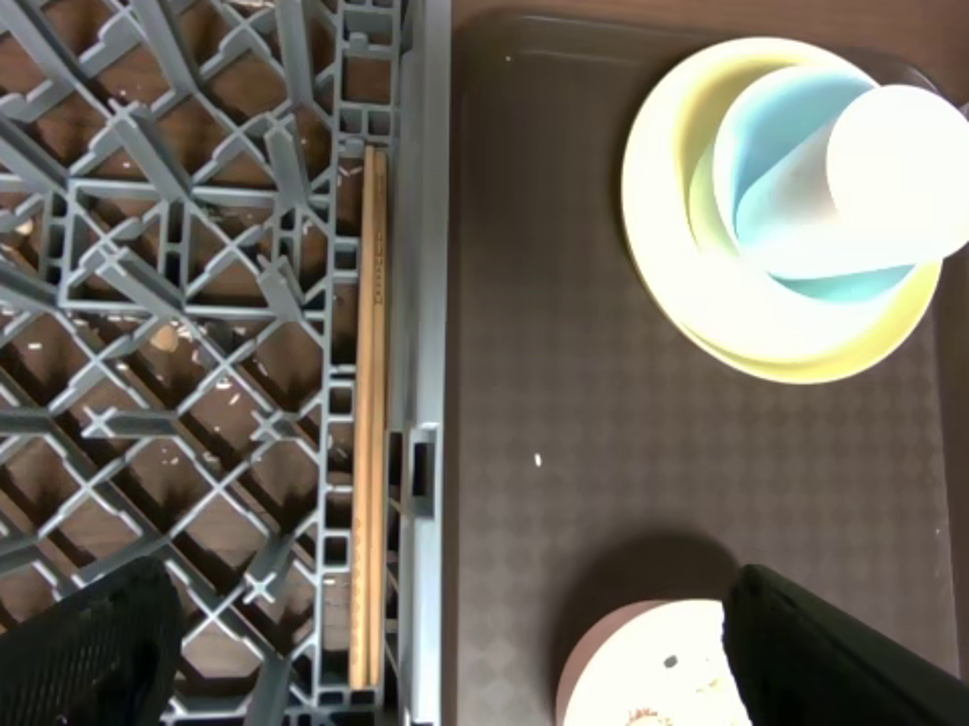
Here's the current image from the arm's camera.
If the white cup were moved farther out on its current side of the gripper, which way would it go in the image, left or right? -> Right
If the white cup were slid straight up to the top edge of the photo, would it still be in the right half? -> Yes
